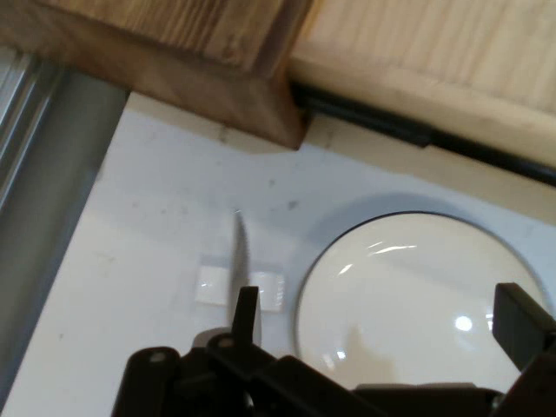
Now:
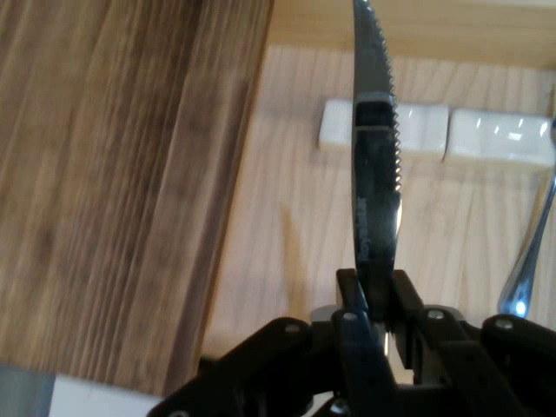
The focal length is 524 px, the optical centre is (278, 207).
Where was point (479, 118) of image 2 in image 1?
out of view
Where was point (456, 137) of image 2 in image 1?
out of view
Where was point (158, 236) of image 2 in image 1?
out of view
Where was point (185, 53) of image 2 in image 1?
out of view
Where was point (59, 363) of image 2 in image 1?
[154, 27]
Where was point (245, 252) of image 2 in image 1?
[334, 23]
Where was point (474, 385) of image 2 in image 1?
on the gripper
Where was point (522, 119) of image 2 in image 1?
out of view
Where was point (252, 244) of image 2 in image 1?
[343, 17]
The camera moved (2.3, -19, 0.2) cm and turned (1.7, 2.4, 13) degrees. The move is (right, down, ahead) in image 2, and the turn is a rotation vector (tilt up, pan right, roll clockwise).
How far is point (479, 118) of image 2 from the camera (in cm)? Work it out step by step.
In image 1: out of view, so can't triangulate
Depth by eye ≈ 43.7 cm
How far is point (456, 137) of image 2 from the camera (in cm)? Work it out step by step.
In image 1: out of view, so can't triangulate
Depth by eye ≈ 43.4 cm
